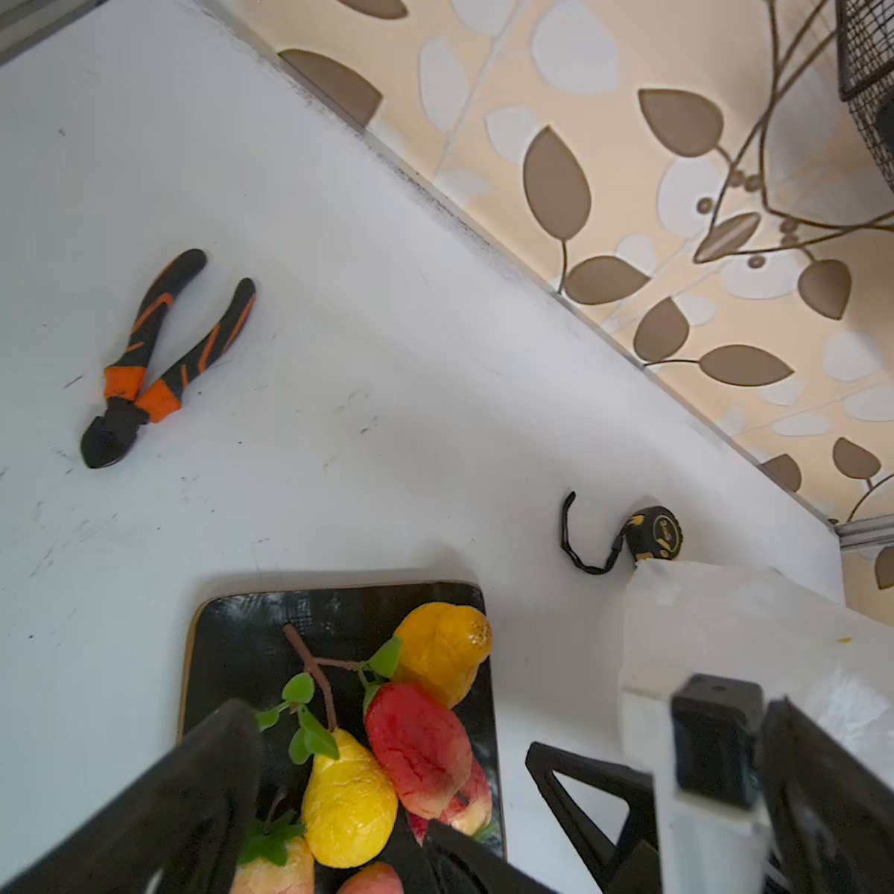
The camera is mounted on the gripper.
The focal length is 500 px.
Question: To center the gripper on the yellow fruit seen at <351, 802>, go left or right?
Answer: Left.

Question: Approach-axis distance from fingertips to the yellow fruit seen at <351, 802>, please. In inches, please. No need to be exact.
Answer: 4 in.

